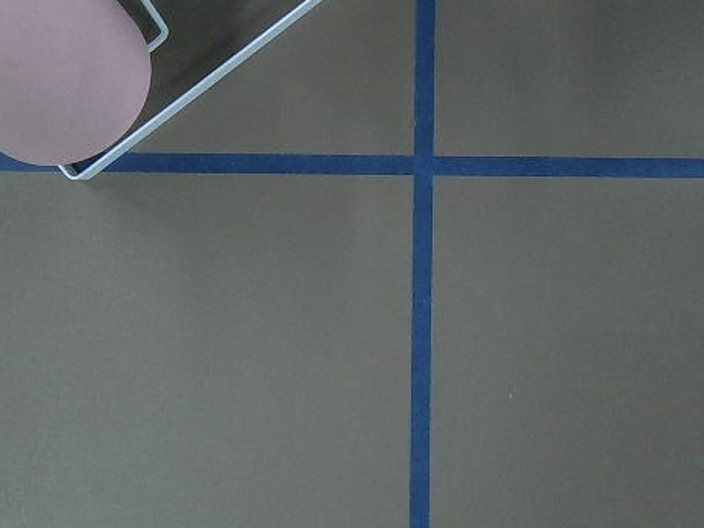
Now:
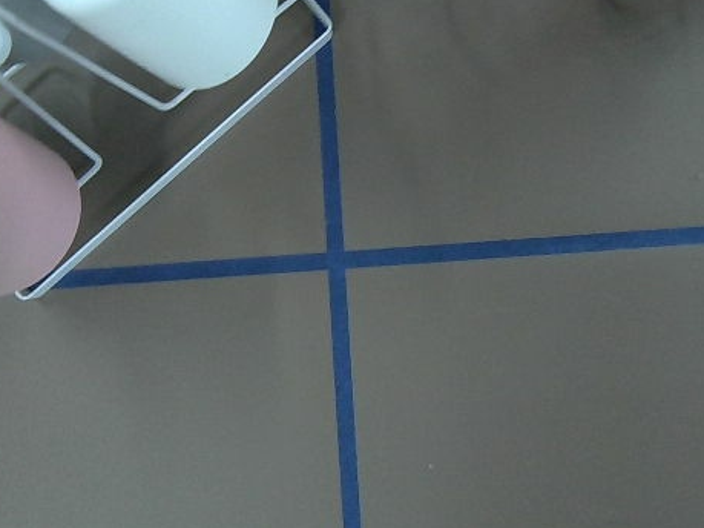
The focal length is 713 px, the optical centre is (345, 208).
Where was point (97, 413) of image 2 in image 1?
[146, 312]
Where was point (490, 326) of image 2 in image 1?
[587, 251]
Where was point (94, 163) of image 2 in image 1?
[160, 32]
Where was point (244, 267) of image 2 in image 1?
[319, 165]
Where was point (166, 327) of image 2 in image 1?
[228, 225]
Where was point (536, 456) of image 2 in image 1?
[623, 396]
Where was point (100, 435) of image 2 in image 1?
[148, 336]
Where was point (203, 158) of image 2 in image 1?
[281, 39]
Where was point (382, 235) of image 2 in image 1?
[476, 141]
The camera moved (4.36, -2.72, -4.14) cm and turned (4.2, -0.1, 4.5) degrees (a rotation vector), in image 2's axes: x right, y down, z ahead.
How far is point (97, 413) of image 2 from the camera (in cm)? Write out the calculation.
Same point in image 1: (146, 312)
Lens distortion: small
With the camera's turn undone = (146, 312) rotated by (-4.2, 0.1, -4.5) degrees = (155, 382)
Disparity in x = 155 - 97 = 58 px
Pixels from centre = 155 - 345 = -190 px
Depth = (focal length * move right - pixels from centre * move ahead) / disparity = (713 * 4.36 - (-190) * (-4.14)) / 58 = (3108.68 - 786.6) / 58 = 2322.08 / 58 = 40.0 cm
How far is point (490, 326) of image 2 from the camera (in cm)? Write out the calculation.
Same point in image 1: (587, 251)
Lens distortion: small
With the camera's turn undone = (587, 251) rotated by (-4.2, 0.1, -4.5) degrees = (595, 284)
Disparity in x = 595 - 490 = 105 px
Pixels from centre = 595 - 345 = 250 px
Depth = (focal length * move right - pixels from centre * move ahead) / disparity = (713 * 4.36 - 250 * (-4.14)) / 105 = (3108.68 - (-1035)) / 105 = 4143.68 / 105 = 39.5 cm
